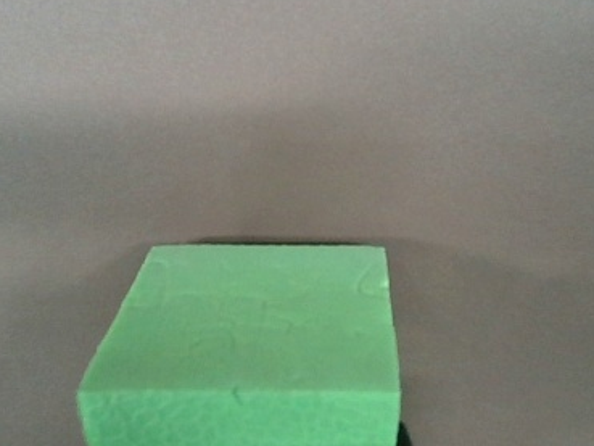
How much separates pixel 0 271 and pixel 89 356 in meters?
0.036

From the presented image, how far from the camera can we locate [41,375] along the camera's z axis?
0.194m

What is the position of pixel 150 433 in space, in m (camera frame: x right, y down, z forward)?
(-0.027, 0.039, 0.115)

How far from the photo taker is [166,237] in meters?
0.174

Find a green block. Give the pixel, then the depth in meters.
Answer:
(247, 412), 0.113 meters

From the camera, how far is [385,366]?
0.387 ft

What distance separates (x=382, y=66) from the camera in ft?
0.504

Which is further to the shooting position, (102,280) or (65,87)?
(102,280)

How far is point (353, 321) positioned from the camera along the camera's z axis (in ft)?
0.427

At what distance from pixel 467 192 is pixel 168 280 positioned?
0.264 feet

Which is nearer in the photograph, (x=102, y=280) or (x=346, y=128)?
(x=346, y=128)

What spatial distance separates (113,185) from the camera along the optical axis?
16.9cm

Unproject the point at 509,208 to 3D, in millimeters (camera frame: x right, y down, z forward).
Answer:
(56, -4, 166)

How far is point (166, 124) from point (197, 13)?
1.14 inches

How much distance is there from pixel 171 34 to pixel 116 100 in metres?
0.022

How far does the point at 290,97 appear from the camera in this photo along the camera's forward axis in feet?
0.518

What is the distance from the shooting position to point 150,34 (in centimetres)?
15.4
